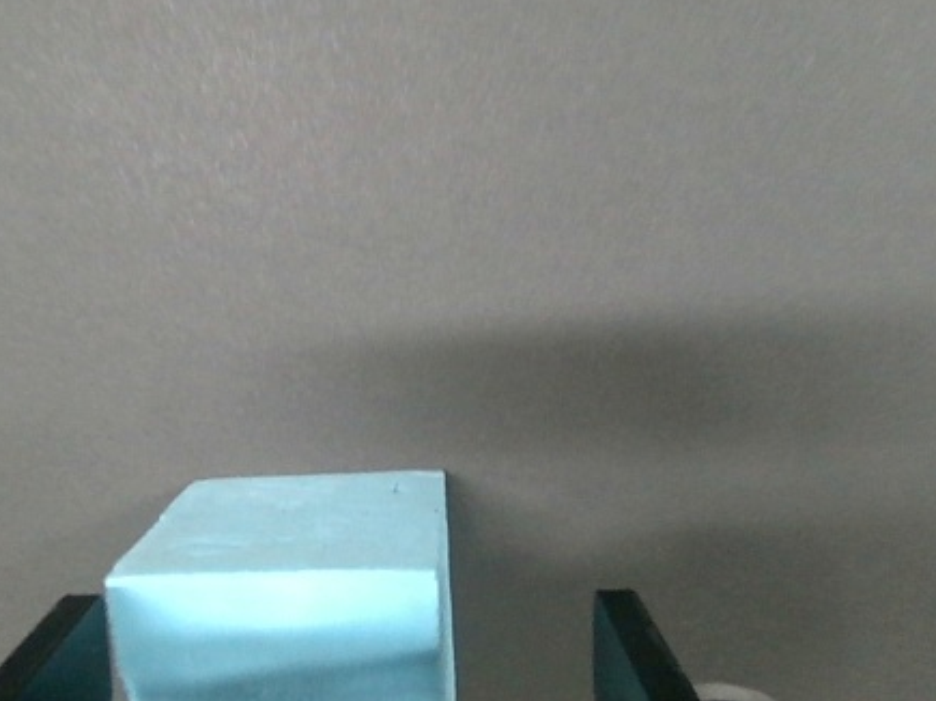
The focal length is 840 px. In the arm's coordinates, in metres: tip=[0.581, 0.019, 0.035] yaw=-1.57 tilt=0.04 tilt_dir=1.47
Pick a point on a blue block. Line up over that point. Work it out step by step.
Blue block: pixel (282, 622)
Where the gripper would land: (354, 646)
Offset right in the image ≈ -0.009 m
Offset up in the image ≈ 0.015 m
Image right, in the arm's axes = (cos(yaw), sin(yaw)) = (cos(-1.57), sin(-1.57)) = (0.001, -1.000)
Image up, in the arm's axes = (-sin(yaw), cos(yaw)) = (1.000, 0.001)
Move = offset right × image right + offset up × image up = -0.009 × (0.001, -1.000) + 0.015 × (1.000, 0.001) = (0.015, 0.009) m
New position = tip + move = (0.581, 0.019) + (0.015, 0.009) = (0.596, 0.028) m
Distance to move = √(0.015² + 0.009²) = 0.017 m
Lined up to begin with (within 0.02 m)? 0.017 < 0.02, so yes
